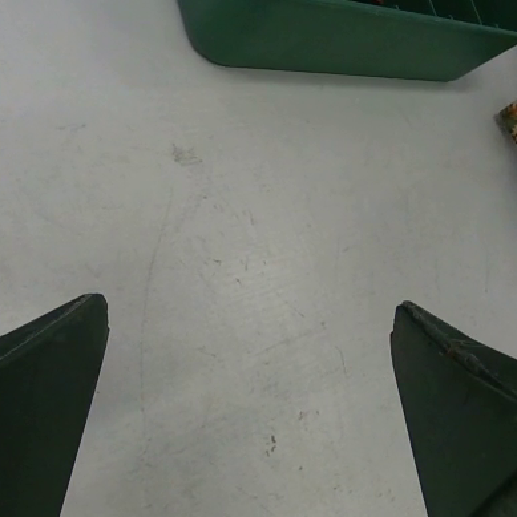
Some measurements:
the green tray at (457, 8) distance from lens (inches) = 17.0
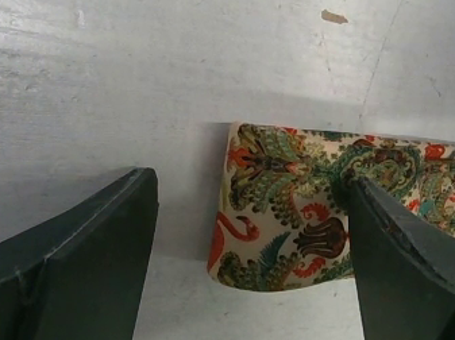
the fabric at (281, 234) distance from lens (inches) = 6.3
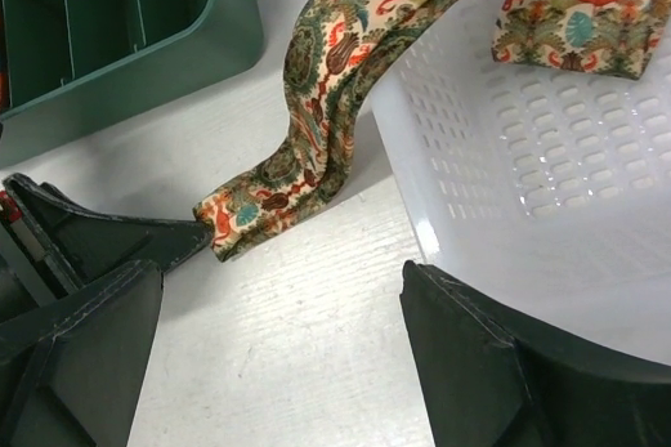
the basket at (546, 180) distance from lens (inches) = 10.8
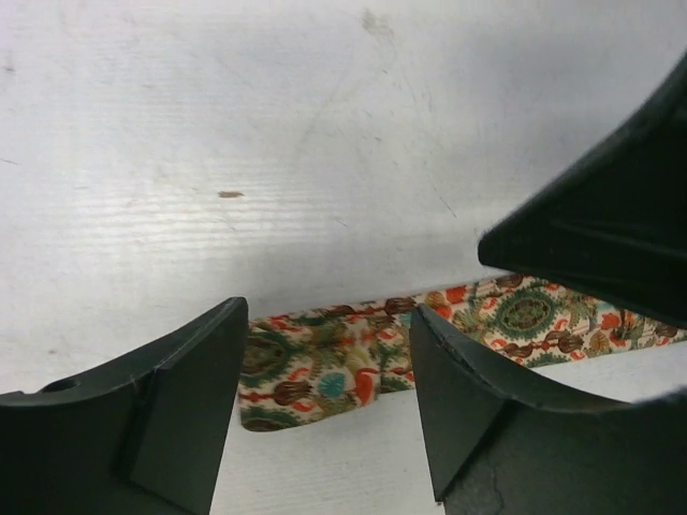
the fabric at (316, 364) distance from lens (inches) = 8.1
